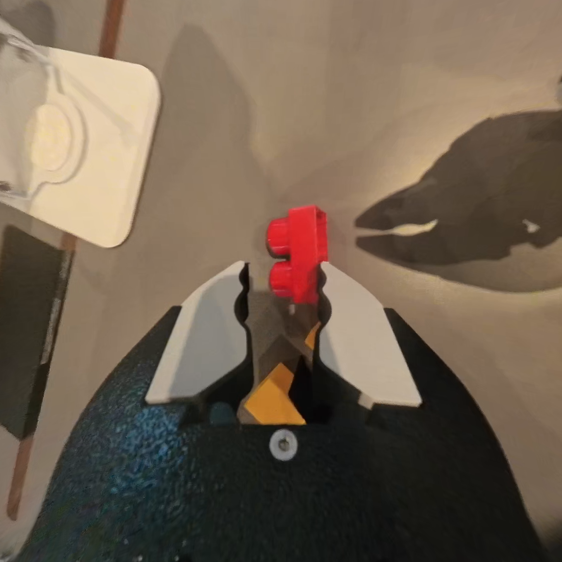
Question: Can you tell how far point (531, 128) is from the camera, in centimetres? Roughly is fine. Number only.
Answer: 14

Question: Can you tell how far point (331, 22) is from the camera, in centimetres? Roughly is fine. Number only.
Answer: 17

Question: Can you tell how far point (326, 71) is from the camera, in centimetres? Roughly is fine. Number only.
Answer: 17

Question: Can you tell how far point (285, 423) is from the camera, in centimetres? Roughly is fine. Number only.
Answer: 17

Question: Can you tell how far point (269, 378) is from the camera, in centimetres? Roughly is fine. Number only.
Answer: 17

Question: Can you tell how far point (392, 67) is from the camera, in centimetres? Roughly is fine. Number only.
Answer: 16

